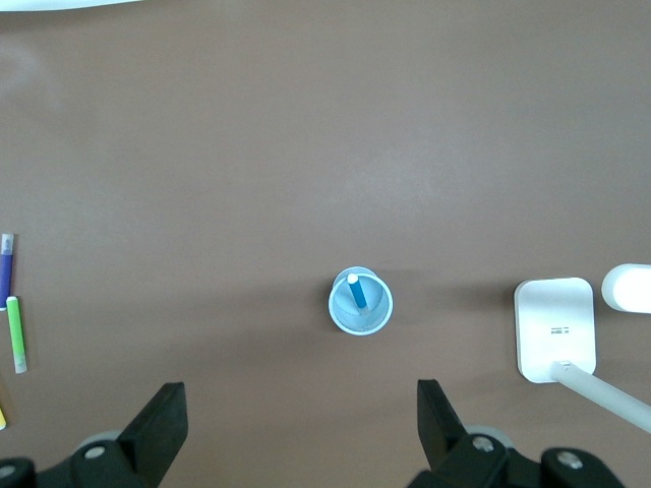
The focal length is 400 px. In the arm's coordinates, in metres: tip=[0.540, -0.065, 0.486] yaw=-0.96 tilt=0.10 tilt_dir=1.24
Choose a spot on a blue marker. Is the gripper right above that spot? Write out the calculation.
Blue marker: pixel (353, 280)
Going straight down, the gripper lands at: (336, 271)
Offset right in the image ≈ 0.026 m
Offset up in the image ≈ -0.003 m
Image right, in the arm's axes = (cos(yaw), sin(yaw)) = (cos(-0.96), sin(-0.96)) = (0.574, -0.819)
Image up, in the arm's axes = (-sin(yaw), cos(yaw)) = (0.819, 0.574)
Move = offset right × image right + offset up × image up = 0.026 × (0.574, -0.819) + (-0.003) × (0.819, 0.574) = (0.012, -0.023) m
New position = tip + move = (0.540, -0.065) + (0.012, -0.023) = (0.552, -0.088) m
Distance to move = √(0.012² + (-0.023)²) = 0.026 m
Lined up (within 0.02 m)? 0.026 ≥ 0.02, so no
